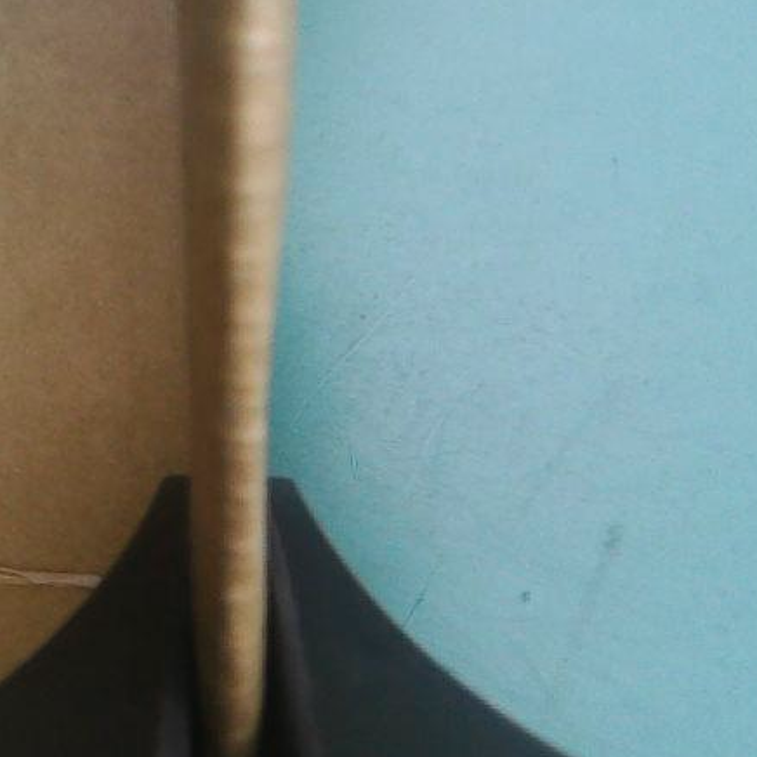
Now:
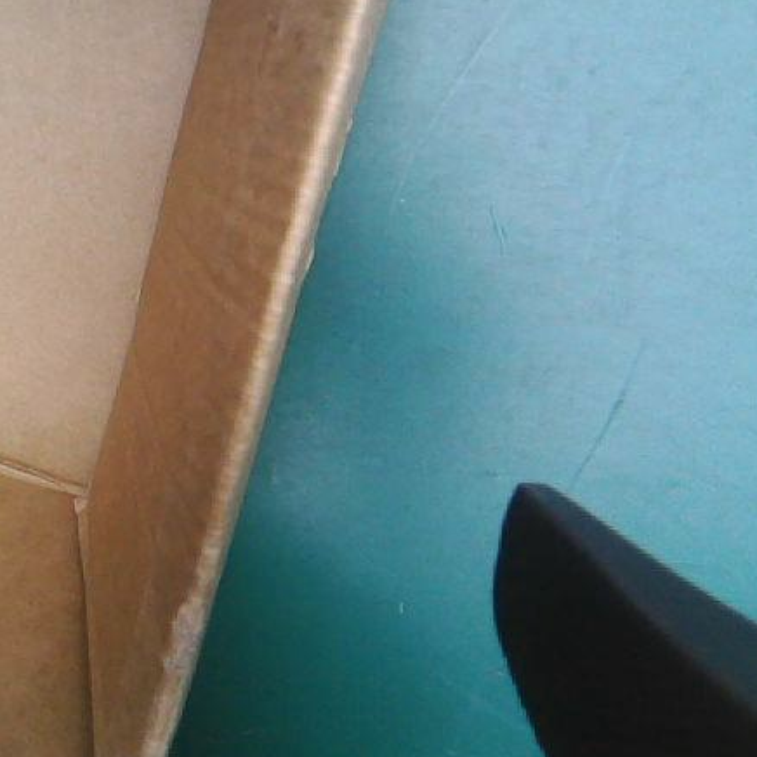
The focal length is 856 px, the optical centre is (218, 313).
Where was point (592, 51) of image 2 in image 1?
[422, 361]
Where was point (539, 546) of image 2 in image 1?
on the gripper
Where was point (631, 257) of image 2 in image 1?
[435, 497]
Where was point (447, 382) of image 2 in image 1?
hidden
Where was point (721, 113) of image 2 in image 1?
[497, 415]
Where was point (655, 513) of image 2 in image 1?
hidden
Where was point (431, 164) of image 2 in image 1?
[316, 410]
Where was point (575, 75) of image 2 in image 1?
[411, 373]
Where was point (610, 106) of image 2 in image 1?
[430, 397]
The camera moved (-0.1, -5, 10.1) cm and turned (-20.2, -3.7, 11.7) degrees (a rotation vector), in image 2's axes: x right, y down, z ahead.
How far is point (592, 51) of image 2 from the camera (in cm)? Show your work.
In image 1: (422, 361)
Lens distortion: small
With the camera's turn undone = (422, 361) rotated by (20.2, 3.7, -11.7) degrees = (468, -1)
Parallax in x = 468 - 592 = -124 px
Pixels from centre = 468 - 218 = 250 px
Depth = (focal length * move right - pixels from centre * move ahead) / parallax = (856 * (-0.1) - 250 * 10.1) / (-124) = (-85.6 - 2525) / (-124) = -2610.6 / (-124) = 21.1 cm
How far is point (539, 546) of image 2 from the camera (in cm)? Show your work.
In image 1: it moves with the camera, so can't triangulate
Estimated depth ≈ 10.8 cm
